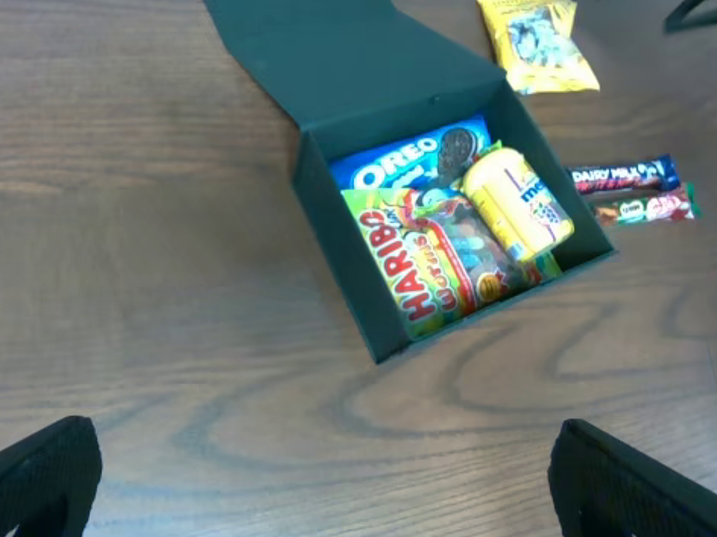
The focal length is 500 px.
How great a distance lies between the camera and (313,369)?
39.1 cm

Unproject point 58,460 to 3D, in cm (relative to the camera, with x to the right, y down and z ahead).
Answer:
(-5.0, 3.2, 7.8)

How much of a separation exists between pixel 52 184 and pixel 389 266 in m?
0.29

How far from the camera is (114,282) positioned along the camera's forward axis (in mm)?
374

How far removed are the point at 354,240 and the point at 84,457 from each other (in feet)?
0.94

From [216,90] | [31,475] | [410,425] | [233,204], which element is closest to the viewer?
[31,475]

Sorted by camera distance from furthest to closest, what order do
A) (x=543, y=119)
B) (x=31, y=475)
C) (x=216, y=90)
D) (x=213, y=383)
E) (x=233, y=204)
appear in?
(x=543, y=119) → (x=216, y=90) → (x=233, y=204) → (x=213, y=383) → (x=31, y=475)

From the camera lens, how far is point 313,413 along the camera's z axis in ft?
1.25

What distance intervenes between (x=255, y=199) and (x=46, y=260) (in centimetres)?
17.5

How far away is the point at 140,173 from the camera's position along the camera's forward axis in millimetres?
410

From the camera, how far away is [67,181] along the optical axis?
392 millimetres

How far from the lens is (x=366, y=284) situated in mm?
371

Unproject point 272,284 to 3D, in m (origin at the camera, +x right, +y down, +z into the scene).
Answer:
(-0.072, 0.013, 0.406)

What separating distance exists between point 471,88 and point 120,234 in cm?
32.5

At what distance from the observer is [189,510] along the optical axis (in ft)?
1.10

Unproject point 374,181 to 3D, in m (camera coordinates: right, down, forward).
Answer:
(0.013, -0.077, 0.437)

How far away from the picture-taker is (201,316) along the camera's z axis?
383 mm

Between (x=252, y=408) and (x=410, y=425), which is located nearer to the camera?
(x=252, y=408)

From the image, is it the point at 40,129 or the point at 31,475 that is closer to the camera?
the point at 31,475

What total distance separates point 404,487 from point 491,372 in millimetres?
121

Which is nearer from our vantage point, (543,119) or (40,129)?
(40,129)

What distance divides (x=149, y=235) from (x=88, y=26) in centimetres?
22.7

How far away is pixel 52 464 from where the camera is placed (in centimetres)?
7.6
